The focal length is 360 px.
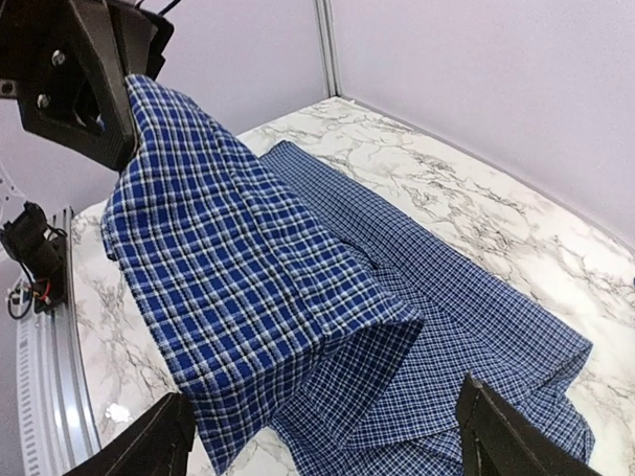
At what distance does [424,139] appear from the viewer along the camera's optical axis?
668mm

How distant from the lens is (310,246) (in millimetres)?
133

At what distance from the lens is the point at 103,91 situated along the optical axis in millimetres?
106

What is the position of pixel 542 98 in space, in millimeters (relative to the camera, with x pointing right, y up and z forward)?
(347, 212, 452)

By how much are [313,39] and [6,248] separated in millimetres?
818

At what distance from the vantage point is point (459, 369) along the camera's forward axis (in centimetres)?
32.2

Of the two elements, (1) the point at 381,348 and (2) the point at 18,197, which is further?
(2) the point at 18,197

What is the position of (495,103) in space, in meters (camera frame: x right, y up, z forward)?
(0.303, 0.228, 0.533)

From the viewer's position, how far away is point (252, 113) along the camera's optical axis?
2.732 ft

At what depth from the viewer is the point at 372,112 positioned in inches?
30.88

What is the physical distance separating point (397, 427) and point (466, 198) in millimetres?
371

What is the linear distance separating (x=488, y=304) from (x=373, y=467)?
0.203 m

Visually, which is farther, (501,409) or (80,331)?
(80,331)

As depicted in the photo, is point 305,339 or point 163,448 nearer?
point 163,448

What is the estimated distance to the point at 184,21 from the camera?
62.3cm

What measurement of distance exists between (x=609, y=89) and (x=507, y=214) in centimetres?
24.3

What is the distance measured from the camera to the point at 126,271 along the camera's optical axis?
94 mm

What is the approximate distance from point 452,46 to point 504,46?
110 millimetres

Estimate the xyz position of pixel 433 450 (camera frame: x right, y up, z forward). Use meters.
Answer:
(0.098, -0.180, 0.258)

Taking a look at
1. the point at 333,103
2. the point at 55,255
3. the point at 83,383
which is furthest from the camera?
the point at 333,103

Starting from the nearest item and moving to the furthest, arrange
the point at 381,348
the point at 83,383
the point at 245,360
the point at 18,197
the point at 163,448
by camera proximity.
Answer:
1. the point at 163,448
2. the point at 245,360
3. the point at 381,348
4. the point at 83,383
5. the point at 18,197

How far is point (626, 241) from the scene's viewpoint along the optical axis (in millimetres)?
406

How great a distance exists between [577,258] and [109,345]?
63.8 centimetres
